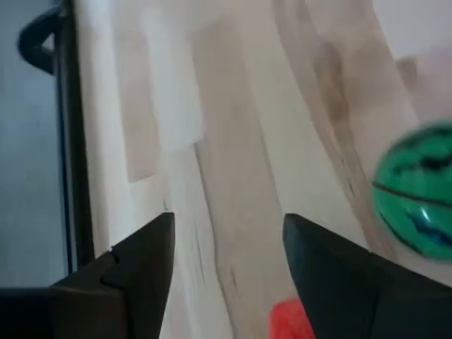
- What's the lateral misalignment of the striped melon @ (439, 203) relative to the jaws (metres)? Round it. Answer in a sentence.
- With respect to the gripper tips, the lateral displacement of the striped melon @ (439, 203) is 0.09m to the right.
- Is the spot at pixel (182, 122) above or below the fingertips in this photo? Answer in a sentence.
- The spot at pixel (182, 122) appears above the fingertips in the photo.
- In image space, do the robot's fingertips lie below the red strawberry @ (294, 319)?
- No.
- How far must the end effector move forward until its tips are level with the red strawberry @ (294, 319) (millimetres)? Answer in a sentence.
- To be level with the red strawberry @ (294, 319), the gripper must still advance 28mm.
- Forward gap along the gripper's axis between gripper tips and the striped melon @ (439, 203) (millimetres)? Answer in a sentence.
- Counting only the direction the gripper points, the striped melon @ (439, 203) is ahead of the jaw tips by 14mm.
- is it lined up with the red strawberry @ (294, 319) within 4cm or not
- No
